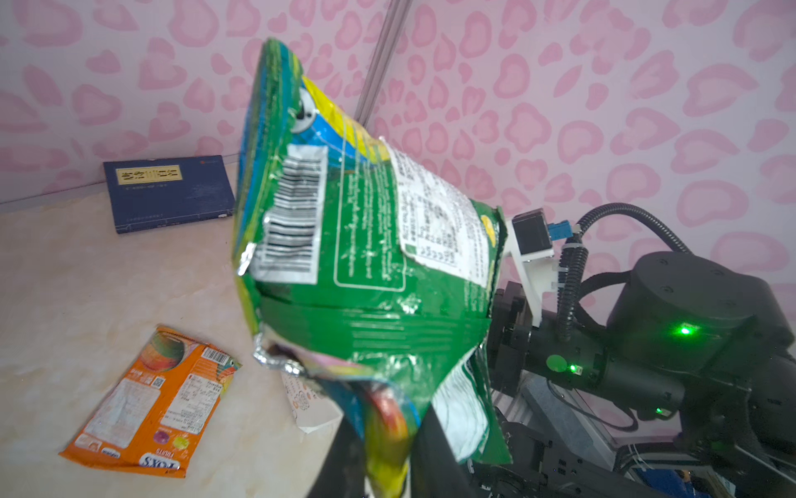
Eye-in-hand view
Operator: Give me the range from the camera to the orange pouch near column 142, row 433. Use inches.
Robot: About 13.6 in
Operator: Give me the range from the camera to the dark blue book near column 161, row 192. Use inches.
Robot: About 20.0 in
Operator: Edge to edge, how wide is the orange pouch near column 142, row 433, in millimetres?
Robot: About 128 mm
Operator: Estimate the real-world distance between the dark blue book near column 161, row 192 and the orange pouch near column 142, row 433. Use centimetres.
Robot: About 36.7 cm
